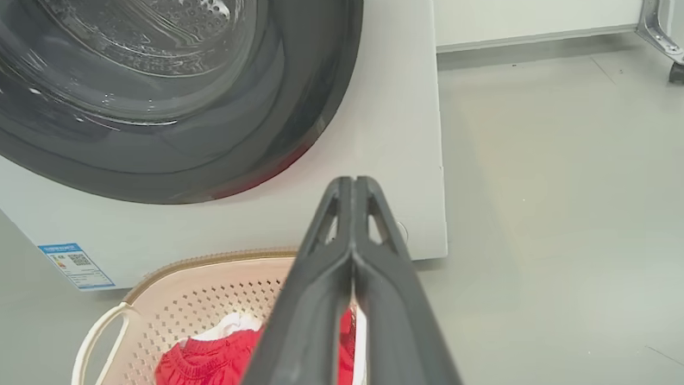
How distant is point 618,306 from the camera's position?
1.770 feet

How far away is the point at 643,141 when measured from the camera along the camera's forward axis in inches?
30.23

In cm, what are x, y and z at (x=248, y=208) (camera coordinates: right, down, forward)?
(-12.1, 2.1, 57.0)

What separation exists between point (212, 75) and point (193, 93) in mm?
31

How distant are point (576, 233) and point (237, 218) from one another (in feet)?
1.671

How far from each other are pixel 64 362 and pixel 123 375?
10.39 inches

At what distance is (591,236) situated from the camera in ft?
2.077

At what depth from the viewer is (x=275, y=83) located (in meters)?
0.430

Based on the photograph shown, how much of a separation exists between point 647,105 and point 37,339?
1233 mm

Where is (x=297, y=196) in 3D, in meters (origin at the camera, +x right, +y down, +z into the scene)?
(-0.056, 0.005, 0.552)

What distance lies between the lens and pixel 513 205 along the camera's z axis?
718 millimetres

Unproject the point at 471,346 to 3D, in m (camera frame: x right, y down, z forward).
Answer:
(0.168, 0.199, 0.545)

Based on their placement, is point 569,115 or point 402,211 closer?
point 402,211

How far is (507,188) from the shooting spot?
2.466 feet

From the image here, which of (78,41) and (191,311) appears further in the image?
(191,311)

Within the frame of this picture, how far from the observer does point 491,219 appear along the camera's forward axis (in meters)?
0.705

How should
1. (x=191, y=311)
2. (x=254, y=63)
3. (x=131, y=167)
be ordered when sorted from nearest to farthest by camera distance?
(x=254, y=63) → (x=131, y=167) → (x=191, y=311)

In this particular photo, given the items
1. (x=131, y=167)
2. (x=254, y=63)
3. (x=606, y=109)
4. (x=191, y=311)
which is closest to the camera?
(x=254, y=63)

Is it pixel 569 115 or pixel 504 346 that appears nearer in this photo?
pixel 504 346

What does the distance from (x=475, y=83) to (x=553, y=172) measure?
1.309ft

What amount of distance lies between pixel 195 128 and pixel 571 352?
518 mm

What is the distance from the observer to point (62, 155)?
0.502 meters

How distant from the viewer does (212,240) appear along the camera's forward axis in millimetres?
614
